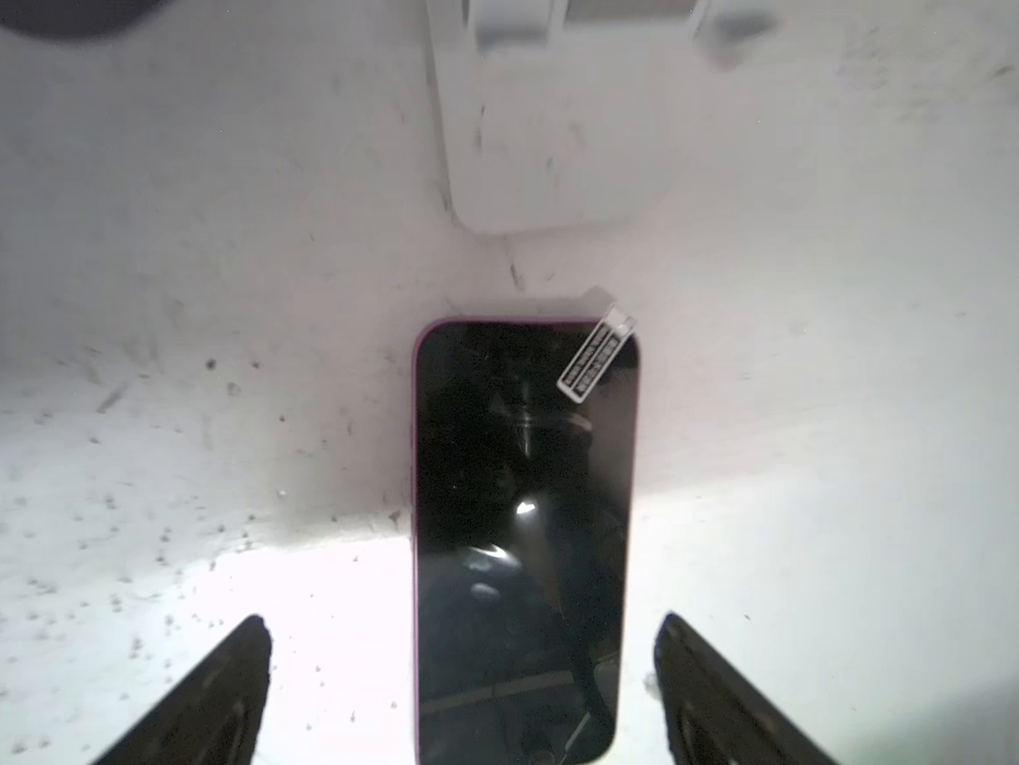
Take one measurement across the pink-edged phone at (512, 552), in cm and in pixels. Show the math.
Physical span ≈ 7.1 cm
Opposite edges: (413, 552), (626, 554)
Apparent span = √((626 - 413)² + (554 - 552)²) = 213 px
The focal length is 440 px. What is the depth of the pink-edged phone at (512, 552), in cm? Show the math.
Distance = focal length · physical span / apparent span = 440 · 7.1 / 213 = 14.7 cm
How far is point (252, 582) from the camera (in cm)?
13.6
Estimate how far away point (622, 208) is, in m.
0.142
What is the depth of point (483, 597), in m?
0.141
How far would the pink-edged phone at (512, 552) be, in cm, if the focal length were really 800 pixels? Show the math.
Distance = focal length · physical span / apparent span = 800 · 7.1 / 213 = 26.7 cm
